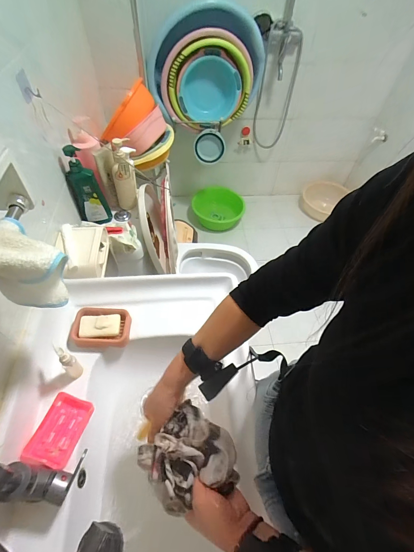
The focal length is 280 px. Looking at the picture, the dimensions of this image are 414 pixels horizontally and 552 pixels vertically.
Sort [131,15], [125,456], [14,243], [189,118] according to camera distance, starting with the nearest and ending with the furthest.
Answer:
[14,243], [125,456], [131,15], [189,118]

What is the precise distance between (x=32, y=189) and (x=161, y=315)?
2.144 ft

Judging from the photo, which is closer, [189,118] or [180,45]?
[180,45]

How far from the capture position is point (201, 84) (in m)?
1.639

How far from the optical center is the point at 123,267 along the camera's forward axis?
0.982m

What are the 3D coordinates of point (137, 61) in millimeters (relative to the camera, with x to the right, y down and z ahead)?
(-320, -988, 1280)

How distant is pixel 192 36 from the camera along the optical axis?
4.337ft

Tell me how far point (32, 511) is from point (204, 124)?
5.734 ft

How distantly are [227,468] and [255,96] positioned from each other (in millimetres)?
1951

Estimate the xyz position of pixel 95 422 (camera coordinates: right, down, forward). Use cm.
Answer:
(-24.4, 32.1, 61.1)

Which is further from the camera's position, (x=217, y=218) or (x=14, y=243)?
(x=217, y=218)

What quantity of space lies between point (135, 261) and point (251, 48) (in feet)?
4.461

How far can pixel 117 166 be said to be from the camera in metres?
0.914

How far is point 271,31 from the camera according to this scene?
1642mm

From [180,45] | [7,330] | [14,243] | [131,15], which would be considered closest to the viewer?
[14,243]

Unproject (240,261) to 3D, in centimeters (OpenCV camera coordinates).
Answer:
(18.0, -7.9, 150.1)

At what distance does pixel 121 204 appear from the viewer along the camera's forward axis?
1073 millimetres

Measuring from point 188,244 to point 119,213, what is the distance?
447mm

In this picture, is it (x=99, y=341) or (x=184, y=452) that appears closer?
(x=184, y=452)

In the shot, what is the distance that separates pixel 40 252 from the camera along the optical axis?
36.8 cm

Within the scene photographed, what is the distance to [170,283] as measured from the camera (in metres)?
0.726

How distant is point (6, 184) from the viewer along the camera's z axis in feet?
1.363

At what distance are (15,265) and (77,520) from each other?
0.479 m
